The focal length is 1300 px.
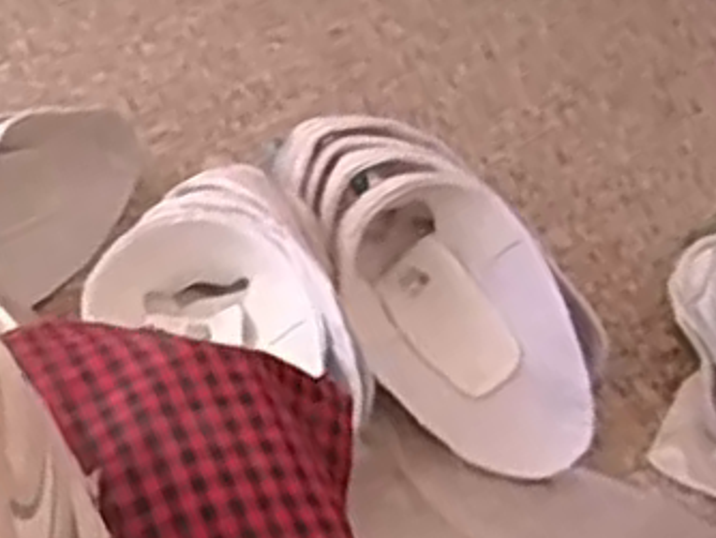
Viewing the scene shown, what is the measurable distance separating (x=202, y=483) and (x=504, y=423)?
56.4cm

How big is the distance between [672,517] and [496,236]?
0.752ft

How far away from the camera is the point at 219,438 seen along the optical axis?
0.45m

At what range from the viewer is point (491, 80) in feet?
4.28

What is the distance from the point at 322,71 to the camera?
1.26 metres

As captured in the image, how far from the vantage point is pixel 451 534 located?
896 millimetres

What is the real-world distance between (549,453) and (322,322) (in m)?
0.21

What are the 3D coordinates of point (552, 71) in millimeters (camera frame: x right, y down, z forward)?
(197, -202, 1334)

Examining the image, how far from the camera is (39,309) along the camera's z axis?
3.074 ft

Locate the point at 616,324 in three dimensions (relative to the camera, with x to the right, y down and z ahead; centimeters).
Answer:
(21.1, 4.5, 108.8)

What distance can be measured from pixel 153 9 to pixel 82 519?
98.9 centimetres

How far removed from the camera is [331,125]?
101.1cm

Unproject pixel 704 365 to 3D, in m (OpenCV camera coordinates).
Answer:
(0.261, 0.072, 1.010)

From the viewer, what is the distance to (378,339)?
99.9 cm

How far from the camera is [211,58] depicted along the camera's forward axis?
1264mm

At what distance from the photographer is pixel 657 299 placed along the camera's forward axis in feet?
3.59

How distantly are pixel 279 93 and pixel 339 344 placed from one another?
1.341 ft

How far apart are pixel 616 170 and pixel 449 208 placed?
0.29 metres
